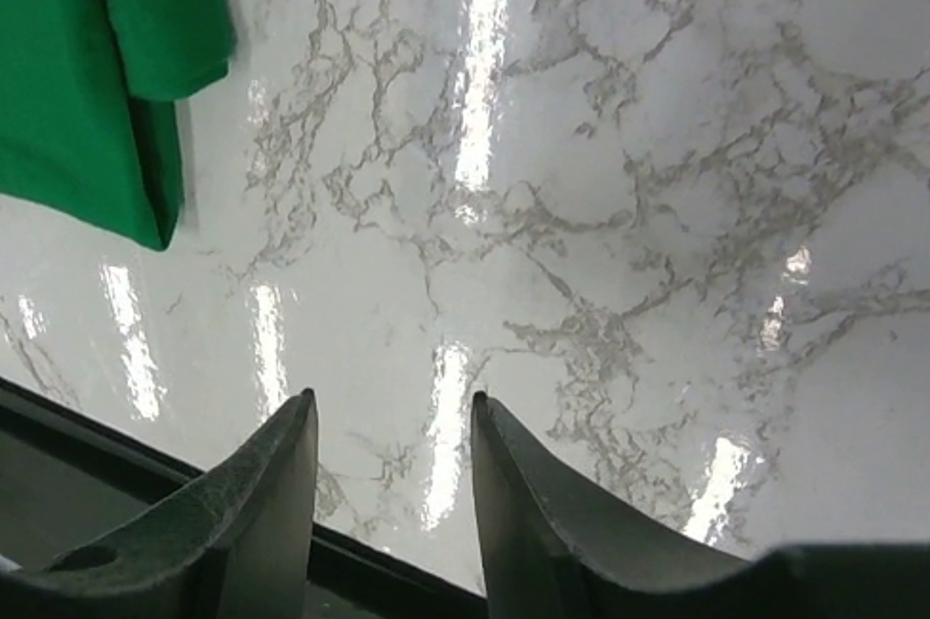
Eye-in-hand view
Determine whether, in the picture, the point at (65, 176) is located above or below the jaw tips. above
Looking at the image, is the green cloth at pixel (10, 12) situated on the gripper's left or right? left
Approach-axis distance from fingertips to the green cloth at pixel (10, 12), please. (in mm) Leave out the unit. 98
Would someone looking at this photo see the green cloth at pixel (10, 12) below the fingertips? no
